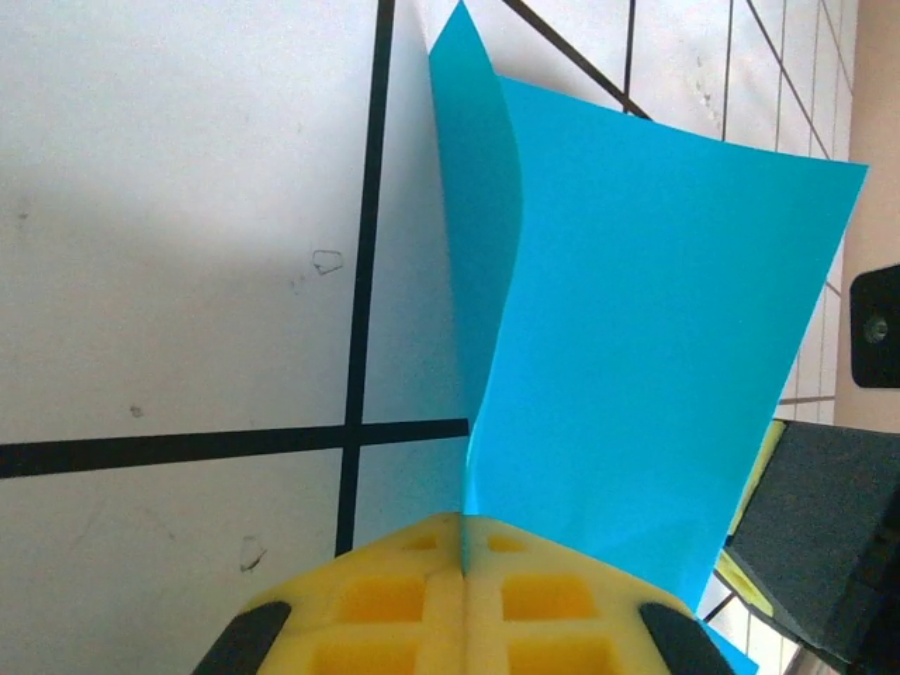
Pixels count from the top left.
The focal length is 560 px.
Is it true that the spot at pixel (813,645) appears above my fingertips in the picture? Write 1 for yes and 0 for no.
0

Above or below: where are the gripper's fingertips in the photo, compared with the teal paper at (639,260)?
below

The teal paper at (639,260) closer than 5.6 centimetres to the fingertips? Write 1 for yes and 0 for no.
0

